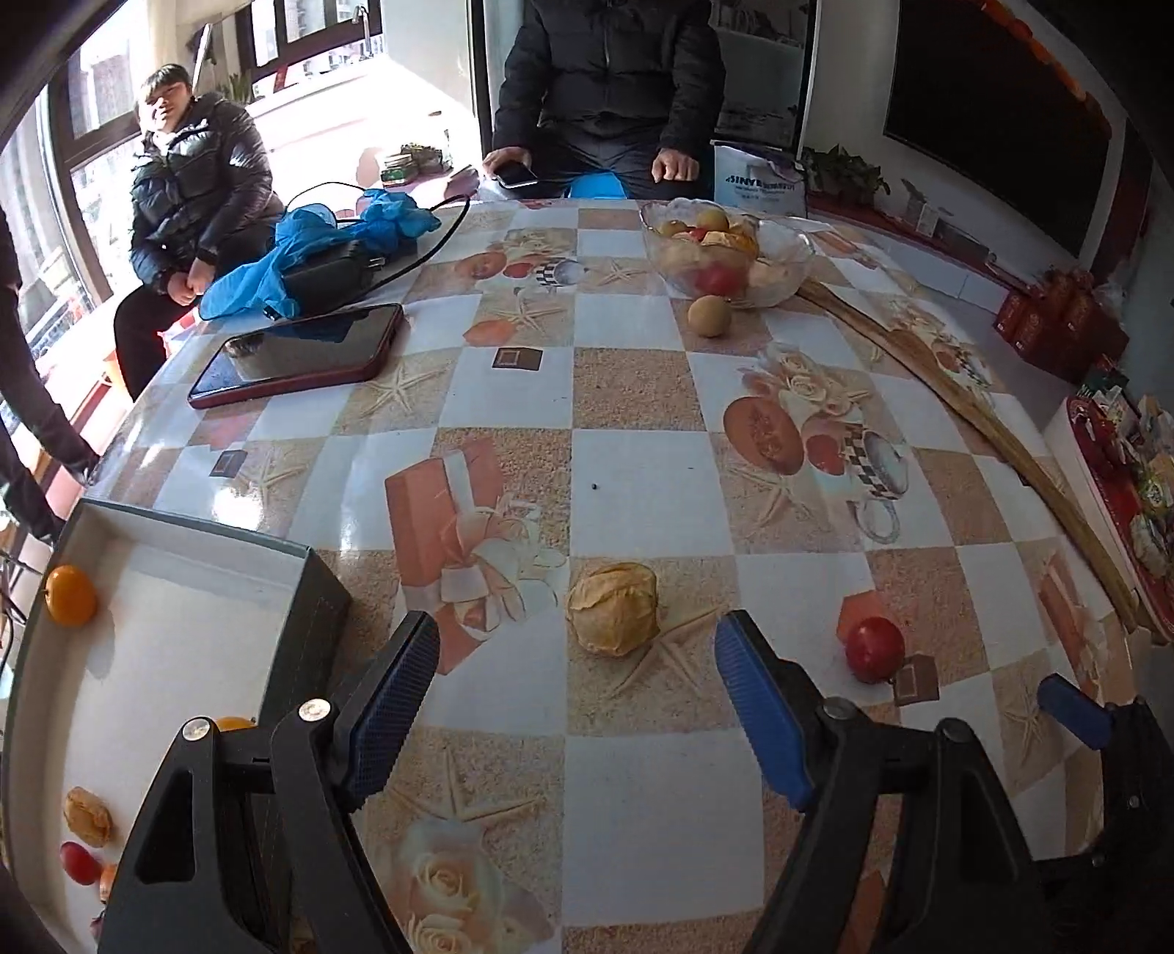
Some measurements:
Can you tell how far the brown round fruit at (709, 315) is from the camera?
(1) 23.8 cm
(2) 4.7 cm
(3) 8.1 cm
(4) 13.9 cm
1
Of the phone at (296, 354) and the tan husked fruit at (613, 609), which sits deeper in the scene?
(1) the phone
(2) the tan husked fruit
1
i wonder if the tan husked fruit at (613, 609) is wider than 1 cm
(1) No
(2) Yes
2
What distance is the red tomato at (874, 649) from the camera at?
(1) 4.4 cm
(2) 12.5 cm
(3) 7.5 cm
2
